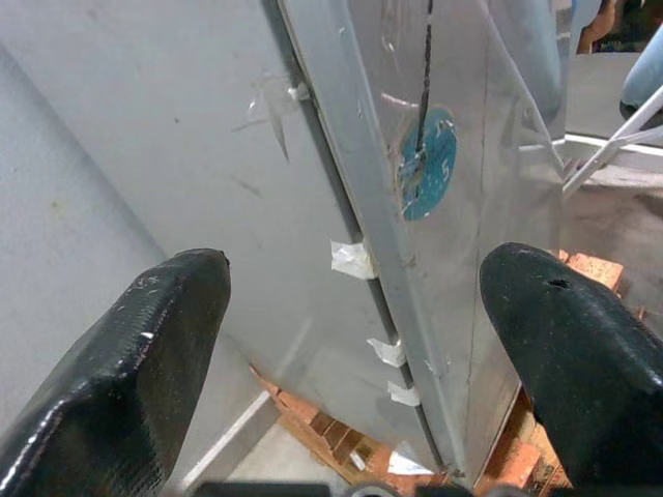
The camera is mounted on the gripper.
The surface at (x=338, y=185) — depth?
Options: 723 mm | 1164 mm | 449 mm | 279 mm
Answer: 279 mm
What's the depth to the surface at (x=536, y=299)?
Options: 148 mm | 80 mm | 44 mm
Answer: 80 mm
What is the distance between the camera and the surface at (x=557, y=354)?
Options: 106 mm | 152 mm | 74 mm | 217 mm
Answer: 74 mm
